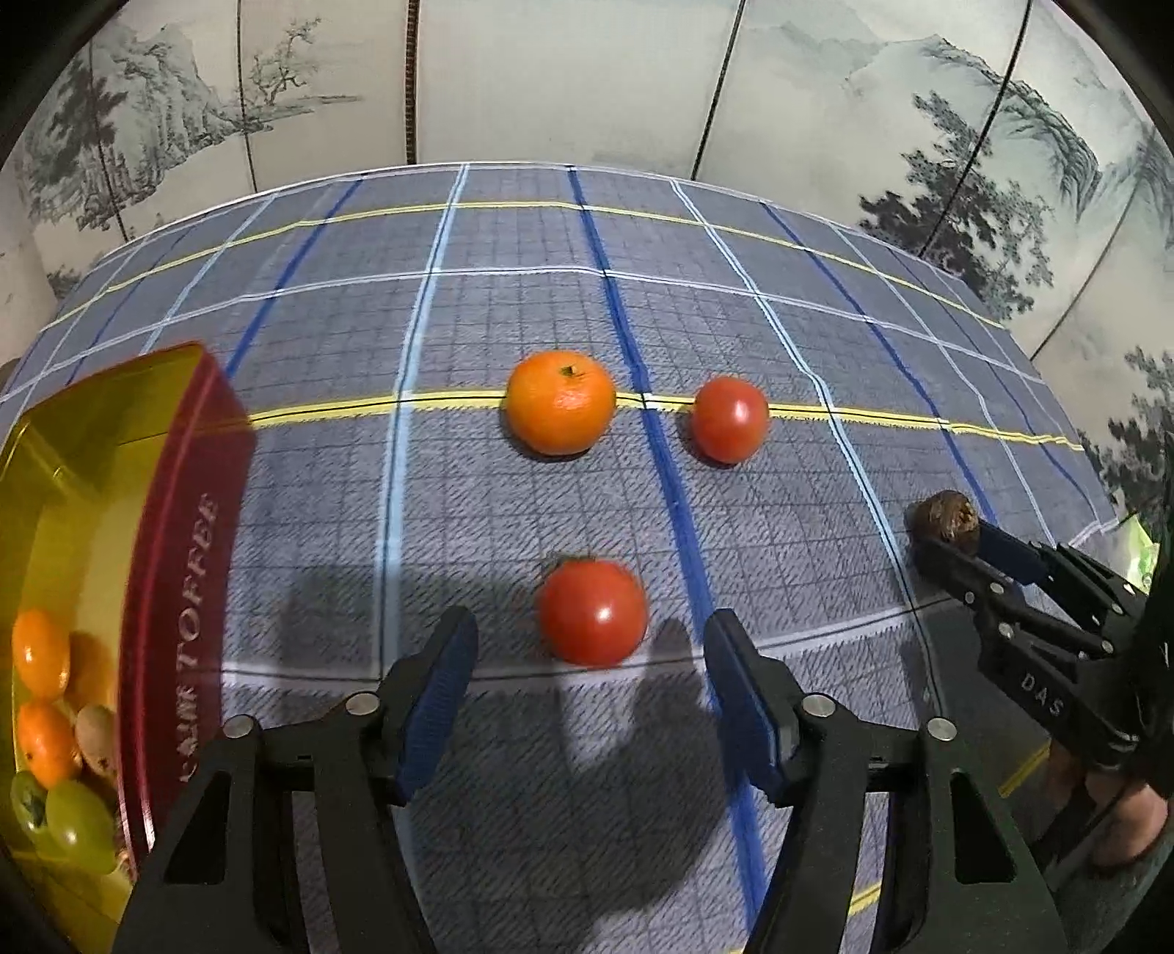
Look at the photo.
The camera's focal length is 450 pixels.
I want to know how far the small red tomato located at (593, 607) is from the camera.
roughly 11.1 centimeters

narrower than 5.5 centimeters, the small red tomato located at (593, 607)?
yes

